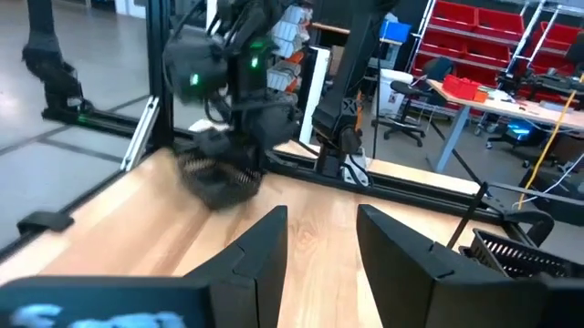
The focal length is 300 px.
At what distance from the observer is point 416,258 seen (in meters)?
0.065

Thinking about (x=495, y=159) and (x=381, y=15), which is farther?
(x=495, y=159)

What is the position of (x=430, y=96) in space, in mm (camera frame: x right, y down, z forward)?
(1462, -751, 3152)

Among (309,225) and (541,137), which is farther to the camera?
(541,137)

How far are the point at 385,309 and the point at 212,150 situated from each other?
0.389 meters

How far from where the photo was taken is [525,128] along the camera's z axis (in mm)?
3479

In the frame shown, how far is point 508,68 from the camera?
3.476 meters

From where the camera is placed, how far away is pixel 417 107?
370.1 centimetres

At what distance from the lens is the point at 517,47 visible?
3.479 meters

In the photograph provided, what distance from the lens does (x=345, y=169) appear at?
0.601 metres

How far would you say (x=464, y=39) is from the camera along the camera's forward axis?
349.4cm

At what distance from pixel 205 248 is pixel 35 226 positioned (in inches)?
8.74

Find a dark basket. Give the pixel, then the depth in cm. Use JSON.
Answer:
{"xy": [219, 182], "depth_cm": 48.0}

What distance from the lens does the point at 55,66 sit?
589mm

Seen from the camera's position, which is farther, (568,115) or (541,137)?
(541,137)

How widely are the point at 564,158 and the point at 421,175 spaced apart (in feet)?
10.822

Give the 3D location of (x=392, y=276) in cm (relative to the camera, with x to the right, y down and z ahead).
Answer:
(2.6, 2.9, 7.6)

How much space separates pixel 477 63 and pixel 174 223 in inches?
159.74
